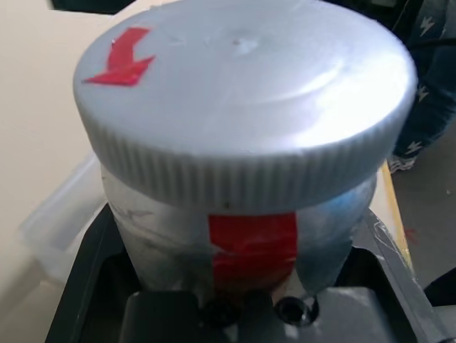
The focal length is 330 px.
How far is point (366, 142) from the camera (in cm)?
5.0
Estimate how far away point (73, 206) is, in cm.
24.5
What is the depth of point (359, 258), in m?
0.079
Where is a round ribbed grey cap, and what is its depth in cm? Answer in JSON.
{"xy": [244, 95], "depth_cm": 5.5}
